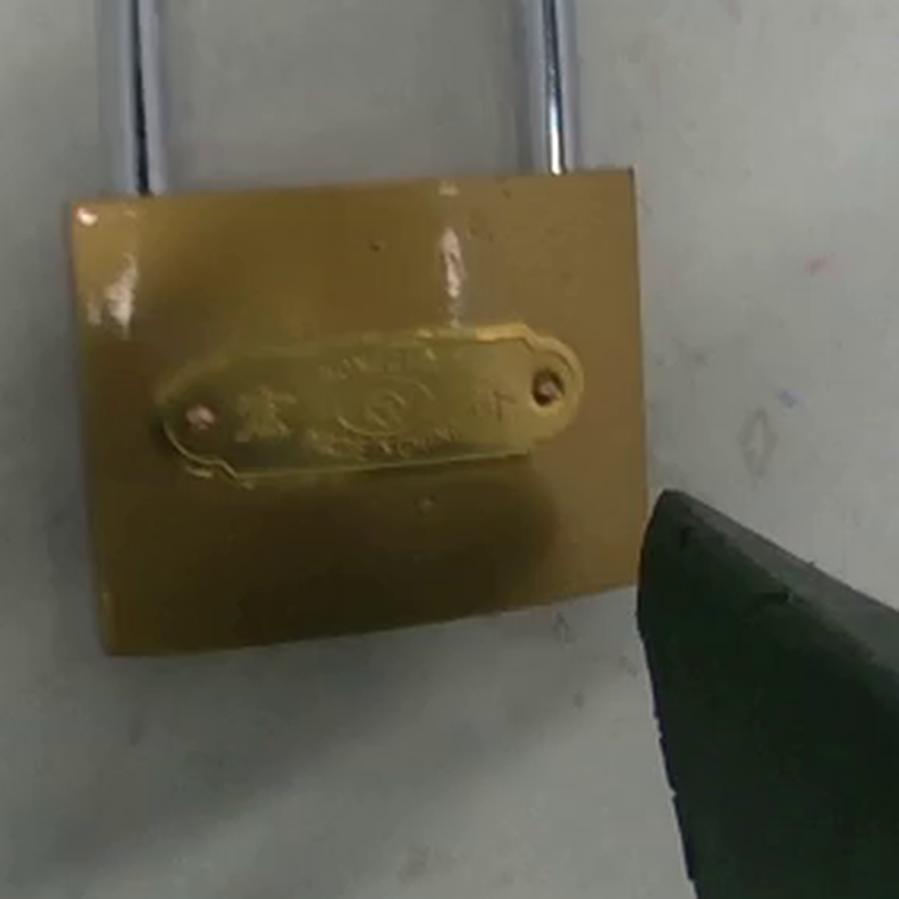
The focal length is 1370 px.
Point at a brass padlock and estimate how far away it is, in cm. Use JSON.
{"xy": [361, 370], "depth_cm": 14.8}
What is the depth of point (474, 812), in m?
0.17
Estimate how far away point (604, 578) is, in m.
0.16
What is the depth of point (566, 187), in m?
0.15
